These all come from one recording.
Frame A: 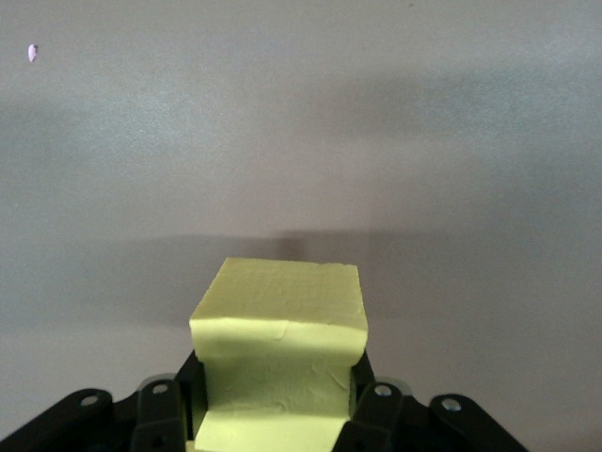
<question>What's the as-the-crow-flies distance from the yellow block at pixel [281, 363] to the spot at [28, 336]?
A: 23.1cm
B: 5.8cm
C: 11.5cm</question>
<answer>A: 23.1cm</answer>
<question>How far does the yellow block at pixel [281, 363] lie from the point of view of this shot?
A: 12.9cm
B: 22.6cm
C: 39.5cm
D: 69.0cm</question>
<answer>A: 12.9cm</answer>
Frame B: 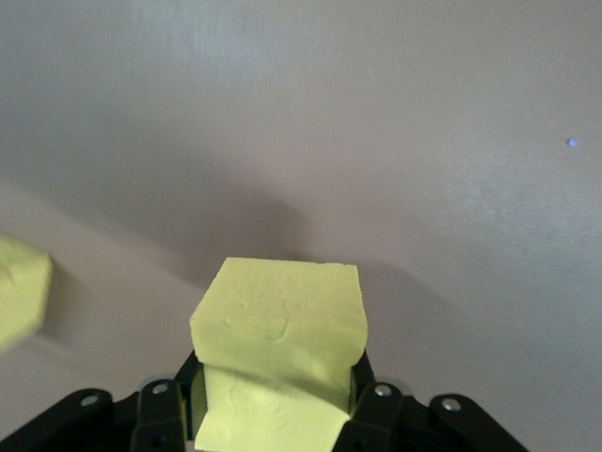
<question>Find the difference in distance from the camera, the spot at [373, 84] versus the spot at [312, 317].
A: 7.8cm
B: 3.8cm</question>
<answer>A: 7.8cm</answer>
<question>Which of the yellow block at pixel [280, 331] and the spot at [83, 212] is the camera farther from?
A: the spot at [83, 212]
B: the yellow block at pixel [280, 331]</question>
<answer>A: the spot at [83, 212]</answer>
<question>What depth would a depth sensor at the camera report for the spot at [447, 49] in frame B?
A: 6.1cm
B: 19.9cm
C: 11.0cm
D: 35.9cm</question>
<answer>B: 19.9cm</answer>
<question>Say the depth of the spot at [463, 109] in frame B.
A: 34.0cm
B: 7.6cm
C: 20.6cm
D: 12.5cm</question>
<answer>C: 20.6cm</answer>
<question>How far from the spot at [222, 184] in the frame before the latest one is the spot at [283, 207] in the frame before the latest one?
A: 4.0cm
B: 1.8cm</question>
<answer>A: 4.0cm</answer>
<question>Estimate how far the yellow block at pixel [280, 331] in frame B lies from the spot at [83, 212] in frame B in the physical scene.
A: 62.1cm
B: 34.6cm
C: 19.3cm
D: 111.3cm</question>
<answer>C: 19.3cm</answer>
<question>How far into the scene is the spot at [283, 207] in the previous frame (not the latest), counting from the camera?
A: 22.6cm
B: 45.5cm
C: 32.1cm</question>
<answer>A: 22.6cm</answer>
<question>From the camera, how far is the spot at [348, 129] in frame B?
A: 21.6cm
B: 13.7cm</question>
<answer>A: 21.6cm</answer>
